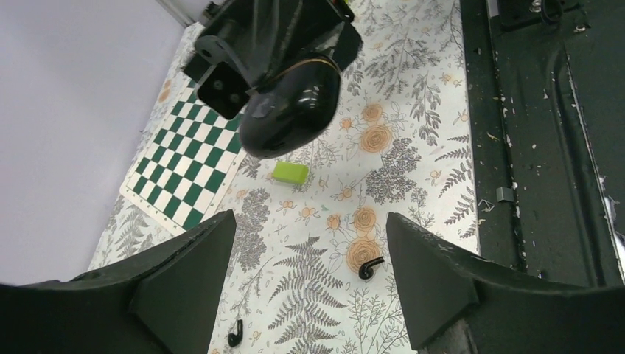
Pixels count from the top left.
By what amount is pixel (483, 234) deeper than pixel (415, 324), in cm? Roughly is fine. Tell me briefly. Depth difference is 19 centimetres.
By what amount is pixel (381, 298) deeper than pixel (191, 71), in cm? Roughly is fine. Tell me briefly. Depth difference is 4 centimetres.
By what amount is pixel (388, 205) deeper than pixel (598, 174), in cm? Roughly is fine. Tell me briefly. Depth difference is 9 centimetres.
What's the camera's distance to pixel (183, 220), in cm? Roughly is fine. Tell me briefly. It's about 53 centimetres away.
Estimate, in the real 3D scene, the distance from pixel (388, 205) to pixel (483, 234). I need it in cm. Roughly is fine. Tell me briefly. The distance is about 10 centimetres.
Distance from pixel (191, 71) to pixel (415, 324), in cm? Roughly is fine. Tell me briefly. It comes to 26 centimetres.
